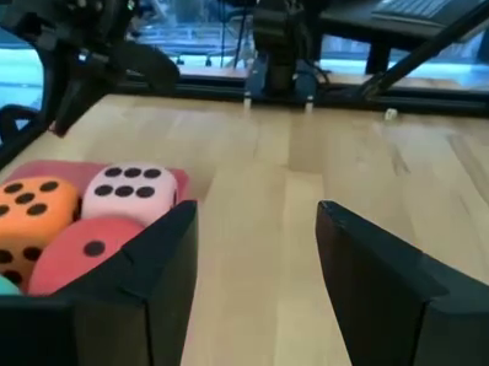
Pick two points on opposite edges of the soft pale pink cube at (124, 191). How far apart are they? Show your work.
Actual size: about 7.9 cm
Edges: (87, 188), (175, 197)
Size in the image = sqrt((175 - 87)^2 + (197 - 188)^2) = 88 px
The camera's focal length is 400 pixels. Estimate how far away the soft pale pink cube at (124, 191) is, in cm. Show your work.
Distance = focal length * actual size / size in the image = 400 * 7.9 / 88 = 35.9 cm
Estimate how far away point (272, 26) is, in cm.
61.6
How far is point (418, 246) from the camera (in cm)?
40.5
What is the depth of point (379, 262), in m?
0.072
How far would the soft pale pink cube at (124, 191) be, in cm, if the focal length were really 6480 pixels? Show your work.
Distance = focal length * actual size / size in the image = 6480 * 7.9 / 88 = 581.7 cm
